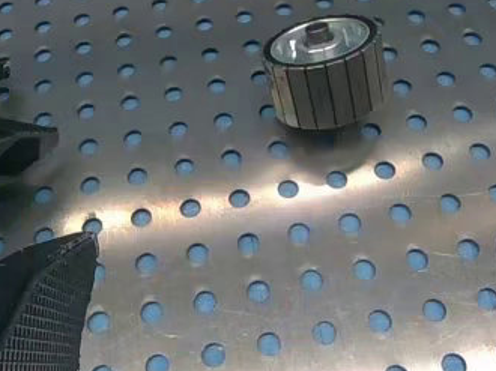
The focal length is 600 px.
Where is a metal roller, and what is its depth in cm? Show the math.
Location: (322, 62)
Endpoints: (270, 82), (381, 63)
Size in the image = sqrt((381 - 270)^2 + (82 - 63)^2) = 113 px
True size ≈ 4.0 cm
Distance = focal length * true size / size in the image = 600 * 4.0 / 113 = 21.2 cm
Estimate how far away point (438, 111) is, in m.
0.227
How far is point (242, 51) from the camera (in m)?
0.253
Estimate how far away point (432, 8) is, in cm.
25.6
